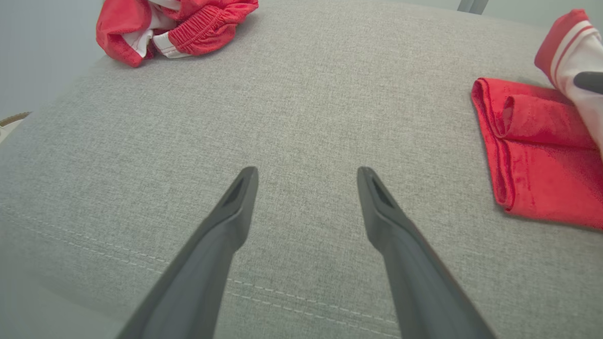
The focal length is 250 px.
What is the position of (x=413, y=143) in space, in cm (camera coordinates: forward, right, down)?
(18.1, 8.1, -1.9)

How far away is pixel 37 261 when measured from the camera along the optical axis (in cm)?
15.9

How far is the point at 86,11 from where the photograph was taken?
1.983 feet

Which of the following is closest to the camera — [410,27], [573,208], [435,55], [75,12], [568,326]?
[568,326]

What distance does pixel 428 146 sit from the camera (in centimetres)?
18.1

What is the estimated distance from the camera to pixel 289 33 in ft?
0.88

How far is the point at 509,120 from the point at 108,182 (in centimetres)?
28.0

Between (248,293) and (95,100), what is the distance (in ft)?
0.67

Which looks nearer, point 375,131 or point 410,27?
point 375,131

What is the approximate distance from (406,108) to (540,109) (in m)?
0.09

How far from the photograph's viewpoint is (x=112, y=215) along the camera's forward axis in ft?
0.52

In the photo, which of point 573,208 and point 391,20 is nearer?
point 573,208

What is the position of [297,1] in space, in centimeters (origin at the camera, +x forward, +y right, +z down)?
(33.4, -0.6, -23.2)

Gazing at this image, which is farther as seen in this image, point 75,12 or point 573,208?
point 75,12

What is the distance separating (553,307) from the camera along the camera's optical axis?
131 mm

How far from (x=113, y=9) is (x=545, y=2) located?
854 mm

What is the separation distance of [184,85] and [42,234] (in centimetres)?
14.7

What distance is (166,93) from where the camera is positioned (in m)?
0.21

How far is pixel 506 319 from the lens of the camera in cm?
13.0

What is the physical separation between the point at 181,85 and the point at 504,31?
1.273 ft

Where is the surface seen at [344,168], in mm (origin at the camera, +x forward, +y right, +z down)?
(170, 29, -1)

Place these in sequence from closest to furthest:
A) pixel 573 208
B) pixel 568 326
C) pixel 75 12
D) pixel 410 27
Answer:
pixel 568 326 → pixel 573 208 → pixel 410 27 → pixel 75 12

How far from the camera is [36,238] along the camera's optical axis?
6.19 inches
